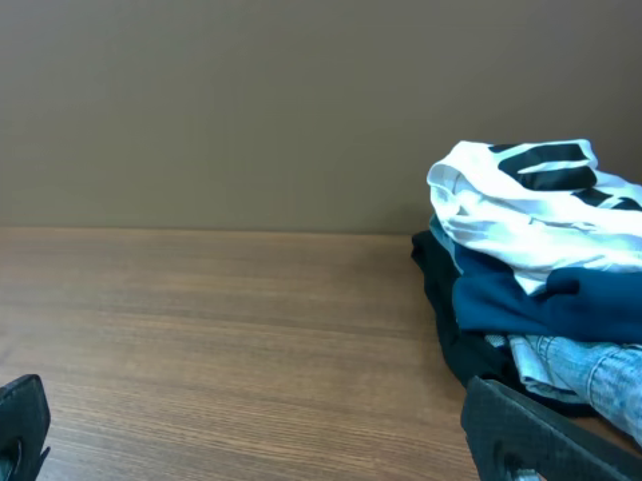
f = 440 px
<question>Is the target, the fabric at (633, 380), left or right of where the fingers are? Reply in plain English.</question>
<answer>Going by the photo, right.</answer>
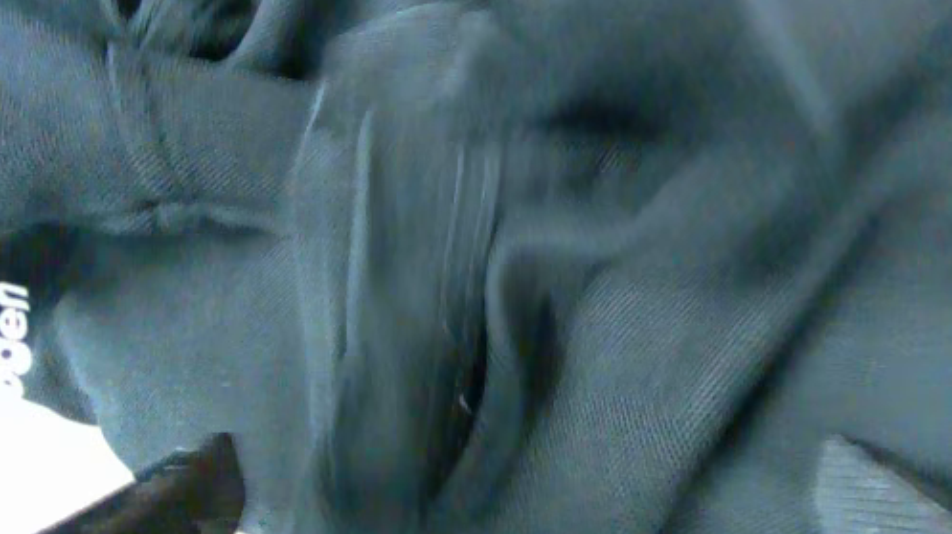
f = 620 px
<question>Is the target, the small white logo, left or right of where the fingers are? Reply in plain English.</question>
<answer>Going by the photo, left.</answer>
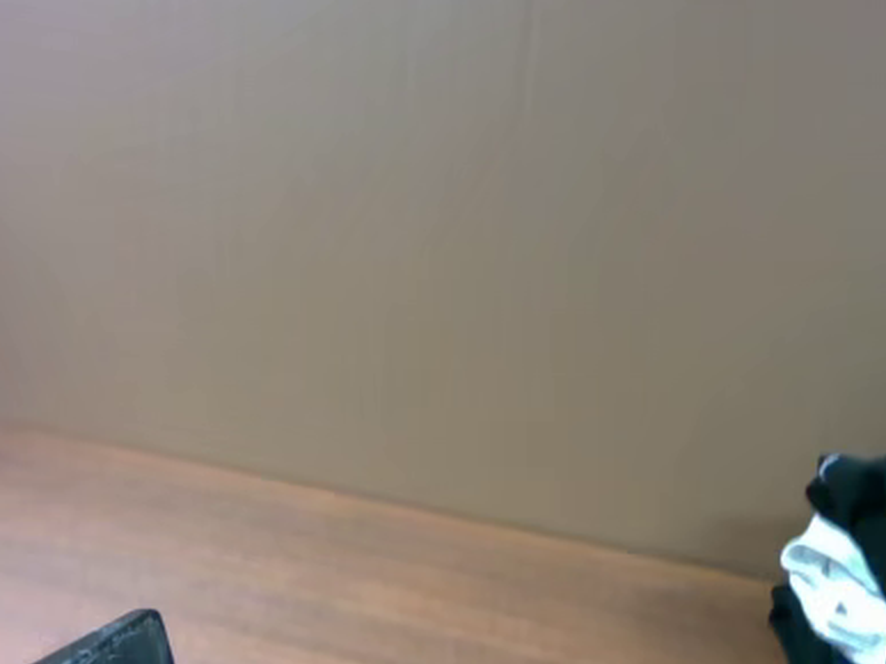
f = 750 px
<question>Is the target, the white garment at (852, 617), left or right of where the fingers are? Reply in plain English.</question>
<answer>Going by the photo, right.</answer>
